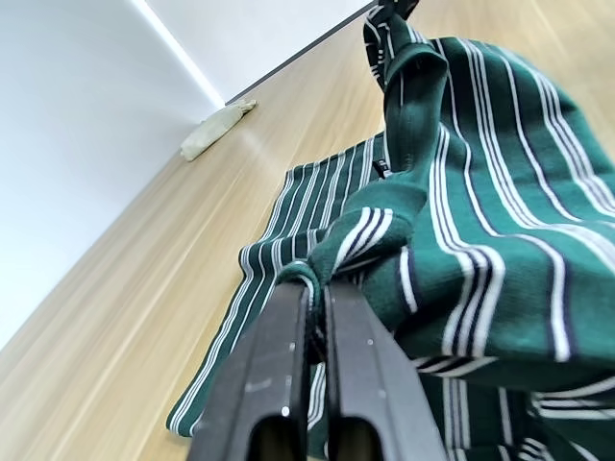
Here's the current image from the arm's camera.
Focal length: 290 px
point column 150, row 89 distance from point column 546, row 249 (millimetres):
989
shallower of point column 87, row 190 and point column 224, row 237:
point column 224, row 237
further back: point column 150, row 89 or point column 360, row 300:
point column 150, row 89
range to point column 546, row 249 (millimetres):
69
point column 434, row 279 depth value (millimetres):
72
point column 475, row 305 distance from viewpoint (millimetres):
70
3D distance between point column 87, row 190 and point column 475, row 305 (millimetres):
810
